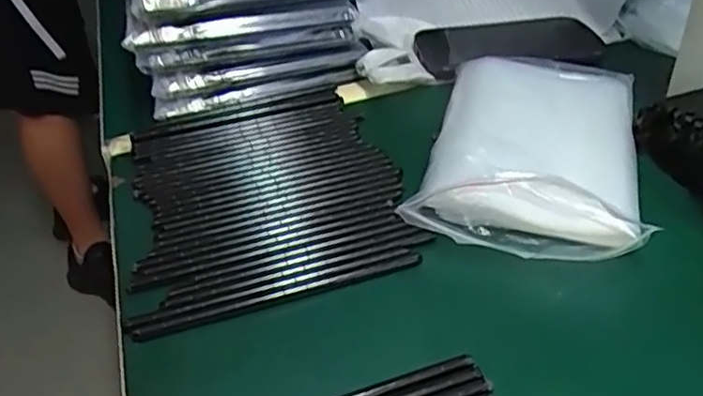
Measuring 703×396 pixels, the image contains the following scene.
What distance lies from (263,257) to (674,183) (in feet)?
0.93

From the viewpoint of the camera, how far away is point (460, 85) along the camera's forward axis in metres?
0.51

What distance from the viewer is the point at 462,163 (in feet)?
1.32

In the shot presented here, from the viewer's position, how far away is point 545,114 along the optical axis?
1.523 feet

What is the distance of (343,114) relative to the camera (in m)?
0.54

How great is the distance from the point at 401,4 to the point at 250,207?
438mm

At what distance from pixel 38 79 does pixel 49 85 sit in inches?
1.15

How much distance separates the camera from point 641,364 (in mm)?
335

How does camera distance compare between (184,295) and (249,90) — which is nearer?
(184,295)

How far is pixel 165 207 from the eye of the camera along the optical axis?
1.472ft

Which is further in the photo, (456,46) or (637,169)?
(456,46)

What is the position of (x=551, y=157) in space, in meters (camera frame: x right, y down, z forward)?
(0.136, -0.028, 0.427)

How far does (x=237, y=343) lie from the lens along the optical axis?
0.37 m

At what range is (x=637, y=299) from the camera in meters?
0.36

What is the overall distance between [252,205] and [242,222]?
19mm

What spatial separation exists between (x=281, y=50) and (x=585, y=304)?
0.33 metres

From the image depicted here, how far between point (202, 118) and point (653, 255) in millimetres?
375

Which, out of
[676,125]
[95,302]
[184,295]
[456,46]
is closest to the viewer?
[184,295]

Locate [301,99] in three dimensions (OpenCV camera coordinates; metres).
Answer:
(-0.044, -0.087, 0.558)

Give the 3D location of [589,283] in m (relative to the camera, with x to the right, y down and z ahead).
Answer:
(0.141, 0.051, 0.371)

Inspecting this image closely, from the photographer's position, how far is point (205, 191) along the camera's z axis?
1.524 ft

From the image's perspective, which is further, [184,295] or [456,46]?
[456,46]

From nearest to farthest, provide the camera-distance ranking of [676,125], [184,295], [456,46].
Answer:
[184,295], [676,125], [456,46]
